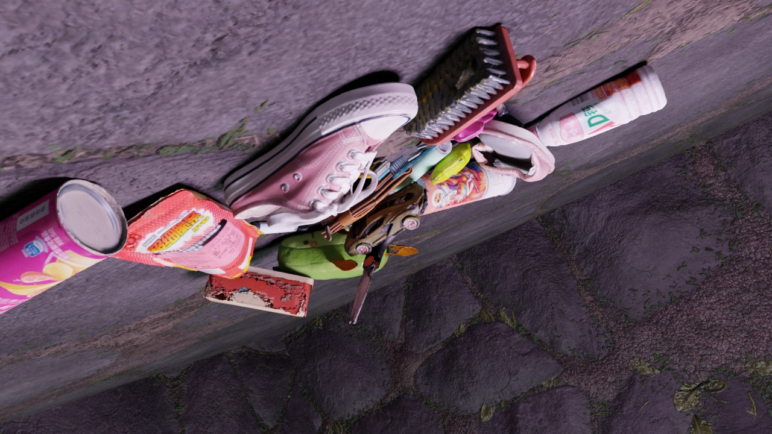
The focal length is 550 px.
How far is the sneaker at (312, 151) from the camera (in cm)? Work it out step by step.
Edges: (238, 219), (409, 85)
True size across the view ≈ 21.4 cm
Apparent size = √((409 - 238)² + (219 - 85)²) = 217 px
Depth = focal length × true size / apparent size = 550 × 21.4 / 217 = 54.2 cm
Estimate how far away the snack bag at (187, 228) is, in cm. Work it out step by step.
Edges: (128, 221), (255, 243)
True size across the view ≈ 14.9 cm
Apparent size = √((255 - 128)² + (243 - 221)²) = 129 px
Depth = focal length × true size / apparent size = 550 × 14.9 / 129 = 63.5 cm
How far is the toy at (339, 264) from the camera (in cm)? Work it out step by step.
Edges: (279, 247), (417, 252)
True size across the view ≈ 24.1 cm
Apparent size = √((417 - 279)² + (252 - 247)²) = 138 px
Depth = focal length × true size / apparent size = 550 × 24.1 / 138 = 96.1 cm
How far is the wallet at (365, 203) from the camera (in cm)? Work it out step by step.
Edges: (324, 237), (411, 166)
True size across the view ≈ 15.9 cm
Apparent size = √((411 - 324)² + (237 - 166)²) = 112 px
Depth = focal length × true size / apparent size = 550 × 15.9 / 112 = 78.1 cm
